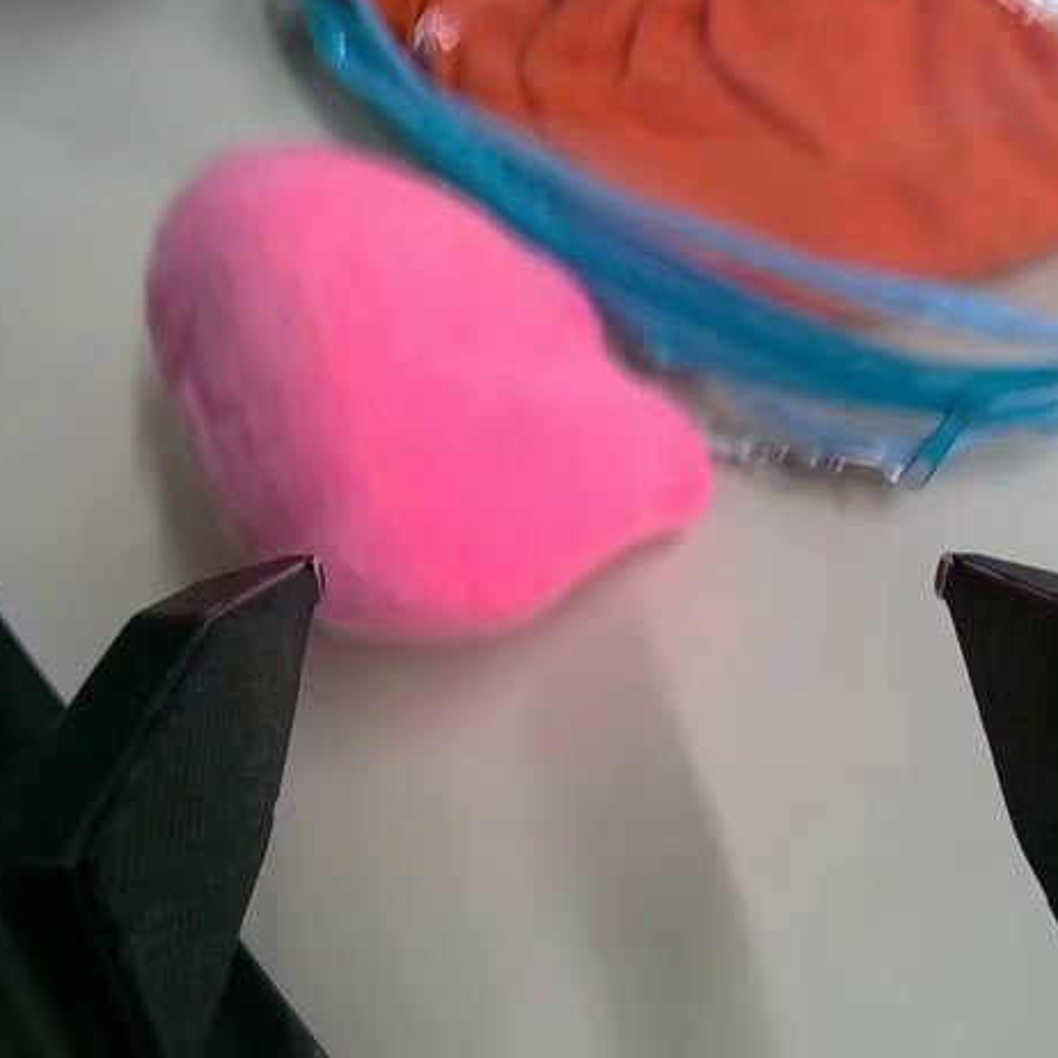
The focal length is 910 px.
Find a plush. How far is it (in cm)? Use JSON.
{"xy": [411, 406], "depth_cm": 11.8}
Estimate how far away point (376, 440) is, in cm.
11.3
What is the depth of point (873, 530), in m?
0.17
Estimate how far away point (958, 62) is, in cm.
25.2
